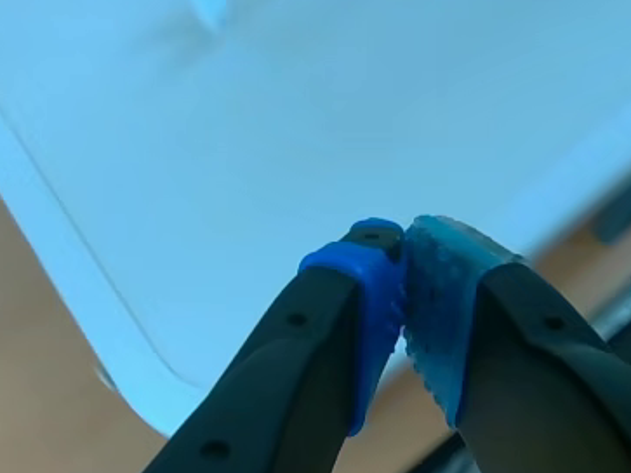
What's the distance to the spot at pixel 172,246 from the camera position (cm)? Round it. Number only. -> 28
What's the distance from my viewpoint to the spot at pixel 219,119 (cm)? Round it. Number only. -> 29
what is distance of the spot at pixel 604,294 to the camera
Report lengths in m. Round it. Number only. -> 0.47
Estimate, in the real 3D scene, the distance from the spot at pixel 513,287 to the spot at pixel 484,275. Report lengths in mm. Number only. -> 5
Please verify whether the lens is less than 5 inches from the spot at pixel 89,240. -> Nope.
